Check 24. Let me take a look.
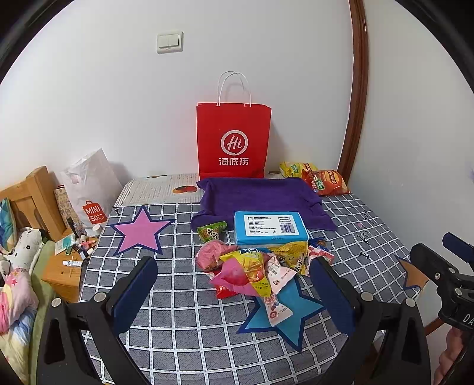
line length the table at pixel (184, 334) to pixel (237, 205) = 15 in
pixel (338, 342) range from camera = 8 in
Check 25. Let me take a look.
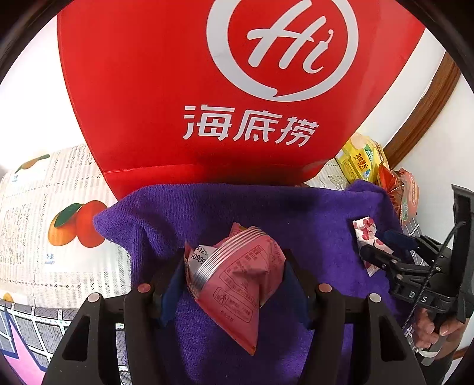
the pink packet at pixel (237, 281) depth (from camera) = 3 in
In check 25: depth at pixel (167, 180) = 5 in
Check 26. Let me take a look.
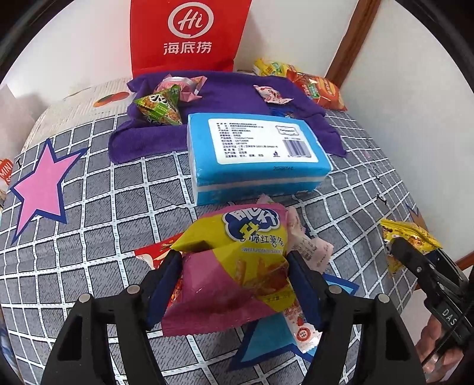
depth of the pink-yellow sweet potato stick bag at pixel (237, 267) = 4 in
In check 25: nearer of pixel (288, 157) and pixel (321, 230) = pixel (288, 157)
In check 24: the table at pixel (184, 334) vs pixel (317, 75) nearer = the table at pixel (184, 334)
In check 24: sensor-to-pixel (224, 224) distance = 16 in
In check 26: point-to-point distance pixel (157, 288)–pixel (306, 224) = 7 in
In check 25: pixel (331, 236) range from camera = 7 in
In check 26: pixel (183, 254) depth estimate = 4 in
